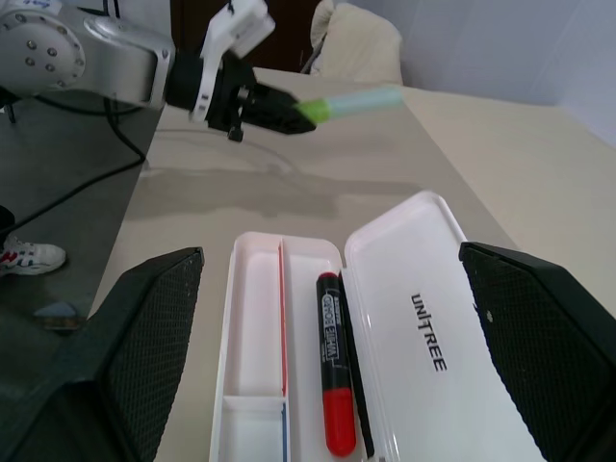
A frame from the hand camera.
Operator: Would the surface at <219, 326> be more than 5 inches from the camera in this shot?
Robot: Yes
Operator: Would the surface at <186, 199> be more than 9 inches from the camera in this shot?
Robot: Yes
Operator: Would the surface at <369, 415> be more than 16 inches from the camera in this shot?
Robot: No
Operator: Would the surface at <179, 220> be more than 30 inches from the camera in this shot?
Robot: No
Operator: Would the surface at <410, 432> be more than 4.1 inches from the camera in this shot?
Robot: Yes
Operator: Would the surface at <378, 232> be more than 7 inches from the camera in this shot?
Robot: Yes
